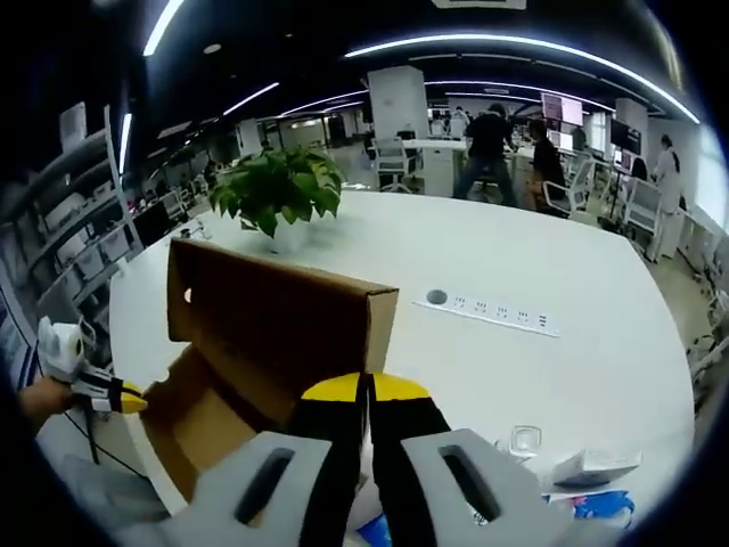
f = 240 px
- camera-nearest of the spot at pixel (376, 195) and the spot at pixel (254, 204): the spot at pixel (254, 204)
- the spot at pixel (510, 326) distance to camera: 35 centimeters
- depth to the spot at pixel (386, 81): 416 centimeters
- camera range to the spot at pixel (498, 177): 221 centimeters
- the spot at pixel (363, 213) depth estimate: 85 centimeters
